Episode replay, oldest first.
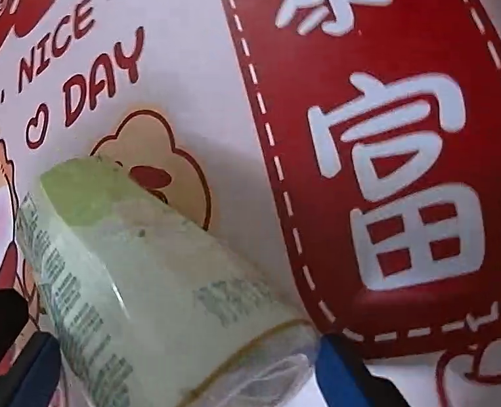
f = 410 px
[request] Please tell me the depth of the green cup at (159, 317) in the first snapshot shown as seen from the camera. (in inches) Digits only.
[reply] 3.7
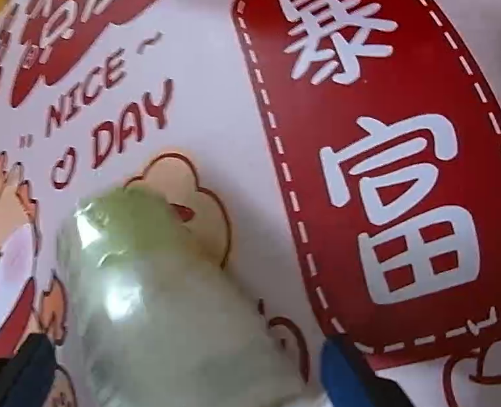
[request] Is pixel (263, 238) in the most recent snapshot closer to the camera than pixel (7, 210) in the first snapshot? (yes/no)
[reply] Yes
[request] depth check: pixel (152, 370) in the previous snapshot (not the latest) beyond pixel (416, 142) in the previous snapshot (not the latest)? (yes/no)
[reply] No
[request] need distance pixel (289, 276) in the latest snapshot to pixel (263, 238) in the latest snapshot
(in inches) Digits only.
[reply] 0.8
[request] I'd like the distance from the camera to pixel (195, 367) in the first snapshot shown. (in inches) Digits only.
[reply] 3.4
